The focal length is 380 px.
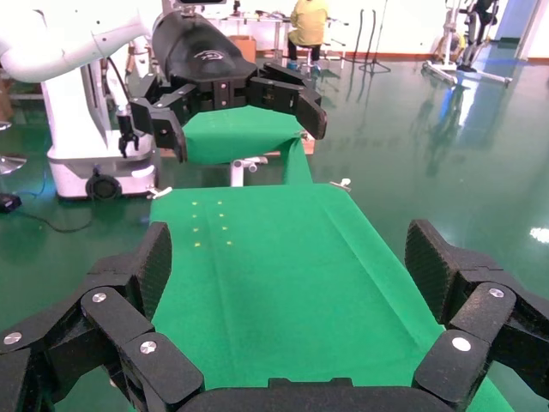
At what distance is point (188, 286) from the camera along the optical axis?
739mm

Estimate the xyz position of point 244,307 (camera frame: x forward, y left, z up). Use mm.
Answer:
(699, 56, -191)

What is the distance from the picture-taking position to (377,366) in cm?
60.0

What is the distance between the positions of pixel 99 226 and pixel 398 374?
1.516 meters

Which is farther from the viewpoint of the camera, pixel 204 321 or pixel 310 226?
pixel 310 226

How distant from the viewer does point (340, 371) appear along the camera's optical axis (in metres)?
0.592

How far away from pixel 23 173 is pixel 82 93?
77.2 centimetres

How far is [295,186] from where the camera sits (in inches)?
42.62

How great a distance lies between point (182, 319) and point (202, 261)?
0.162m

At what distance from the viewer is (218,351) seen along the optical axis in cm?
61.6

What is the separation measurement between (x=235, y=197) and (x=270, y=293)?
1.208 feet

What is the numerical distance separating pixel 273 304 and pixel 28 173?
1.982 meters

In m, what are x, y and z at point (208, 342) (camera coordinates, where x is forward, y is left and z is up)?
(0.630, 0.112, -0.231)

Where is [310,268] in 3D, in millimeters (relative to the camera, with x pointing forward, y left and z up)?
(797, -75, -132)

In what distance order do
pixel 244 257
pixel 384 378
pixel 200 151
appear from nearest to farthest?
pixel 384 378, pixel 244 257, pixel 200 151

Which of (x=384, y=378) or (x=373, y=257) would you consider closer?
(x=384, y=378)

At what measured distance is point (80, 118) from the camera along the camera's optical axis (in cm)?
169.6

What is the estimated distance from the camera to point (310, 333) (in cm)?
65.3

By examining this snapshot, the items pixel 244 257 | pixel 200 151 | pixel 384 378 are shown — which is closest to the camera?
pixel 384 378

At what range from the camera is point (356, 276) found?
776 millimetres

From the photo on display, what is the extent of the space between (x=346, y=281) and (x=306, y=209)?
0.892 feet

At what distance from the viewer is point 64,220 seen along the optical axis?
1.730 m

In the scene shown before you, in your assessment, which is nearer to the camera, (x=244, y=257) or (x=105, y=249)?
(x=244, y=257)
